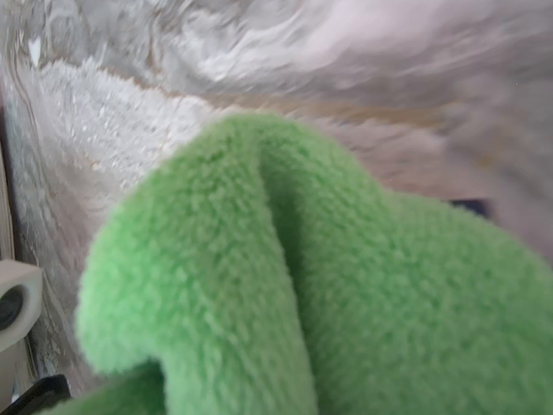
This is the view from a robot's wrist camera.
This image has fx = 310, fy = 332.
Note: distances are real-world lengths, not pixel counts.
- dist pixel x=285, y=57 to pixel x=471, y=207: 6.4cm
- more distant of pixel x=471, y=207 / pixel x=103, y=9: pixel x=103, y=9
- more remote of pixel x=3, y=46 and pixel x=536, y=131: pixel x=3, y=46
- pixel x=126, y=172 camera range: 14.8cm
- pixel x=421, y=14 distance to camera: 7.8cm
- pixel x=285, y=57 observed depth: 9.7cm
